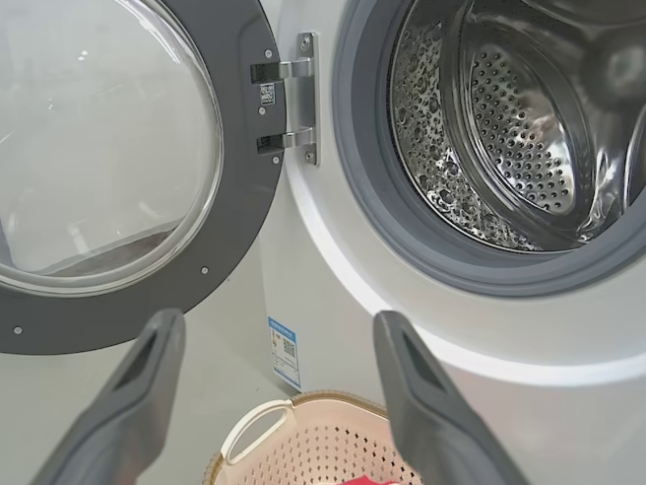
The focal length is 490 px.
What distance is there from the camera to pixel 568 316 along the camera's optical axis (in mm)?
407

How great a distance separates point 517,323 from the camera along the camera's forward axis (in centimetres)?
43.7

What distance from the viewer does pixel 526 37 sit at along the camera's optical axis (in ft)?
2.42

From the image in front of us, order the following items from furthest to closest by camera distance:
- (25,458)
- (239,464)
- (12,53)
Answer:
1. (25,458)
2. (239,464)
3. (12,53)

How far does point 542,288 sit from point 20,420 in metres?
0.74

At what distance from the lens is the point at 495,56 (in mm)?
769

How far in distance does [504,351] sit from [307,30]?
36.5 centimetres

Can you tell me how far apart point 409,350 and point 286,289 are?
547mm

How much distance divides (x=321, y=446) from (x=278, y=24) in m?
0.46

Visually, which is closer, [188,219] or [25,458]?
[188,219]

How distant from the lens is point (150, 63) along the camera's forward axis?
43.4 centimetres

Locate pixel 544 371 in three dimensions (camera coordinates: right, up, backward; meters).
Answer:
(0.187, -0.110, -0.421)

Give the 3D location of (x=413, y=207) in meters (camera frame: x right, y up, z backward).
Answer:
(0.093, 0.035, -0.536)

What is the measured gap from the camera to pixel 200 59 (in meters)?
0.46

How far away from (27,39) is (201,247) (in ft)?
0.76

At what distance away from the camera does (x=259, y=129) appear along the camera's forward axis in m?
0.52

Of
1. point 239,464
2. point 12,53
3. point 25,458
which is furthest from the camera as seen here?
point 25,458

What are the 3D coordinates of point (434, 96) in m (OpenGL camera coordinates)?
(0.161, 0.212, -0.777)

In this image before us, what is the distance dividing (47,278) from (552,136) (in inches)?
26.67

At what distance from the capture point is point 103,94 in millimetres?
415

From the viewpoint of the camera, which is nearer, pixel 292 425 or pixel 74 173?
pixel 74 173

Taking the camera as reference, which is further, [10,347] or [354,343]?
[354,343]

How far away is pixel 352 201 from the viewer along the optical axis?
53.6cm
